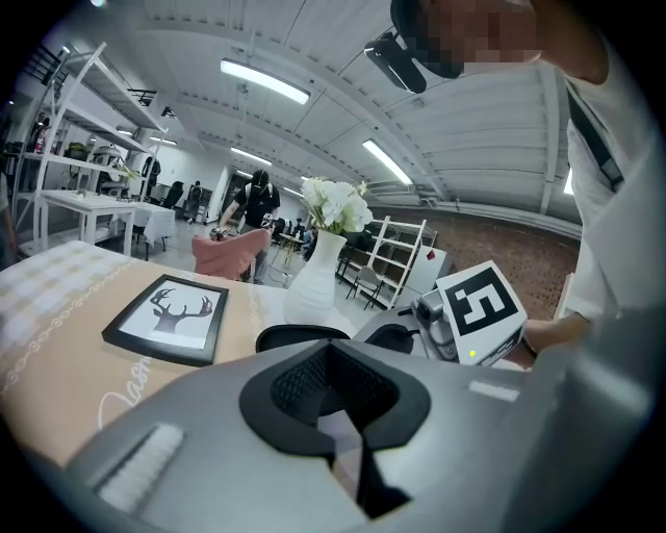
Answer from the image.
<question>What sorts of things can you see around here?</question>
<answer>I can see a table with a cloth, a framed picture, flowers in a vase, white shelves, ceiling lights, people and a cube with a black-and-white marker.</answer>
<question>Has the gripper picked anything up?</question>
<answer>Nothing that I can see</answer>
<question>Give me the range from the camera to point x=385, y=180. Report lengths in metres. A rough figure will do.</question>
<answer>It's 3.8 m away.</answer>
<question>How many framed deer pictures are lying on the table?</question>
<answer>Just one</answer>
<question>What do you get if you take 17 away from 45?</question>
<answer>Taking 17 away from 45 leaves 28.</answer>
